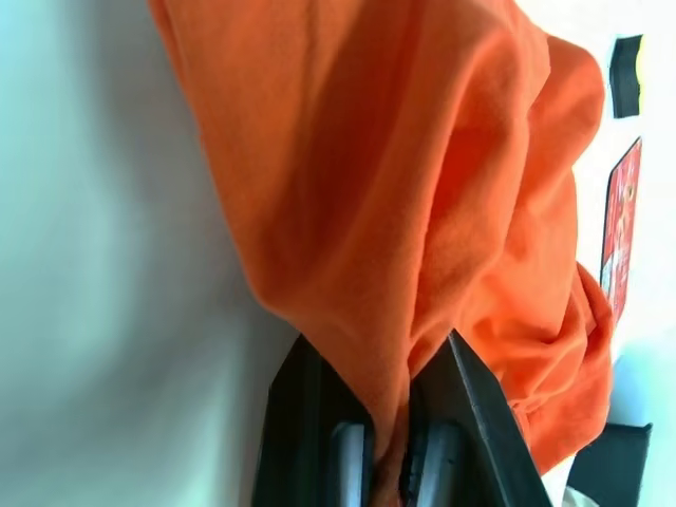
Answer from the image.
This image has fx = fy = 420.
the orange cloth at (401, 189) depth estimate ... 6 cm.
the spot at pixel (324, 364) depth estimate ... 6 cm.
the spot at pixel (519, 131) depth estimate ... 6 cm.
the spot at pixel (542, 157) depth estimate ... 12 cm.
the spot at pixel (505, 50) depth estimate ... 6 cm.
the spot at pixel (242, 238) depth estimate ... 6 cm.
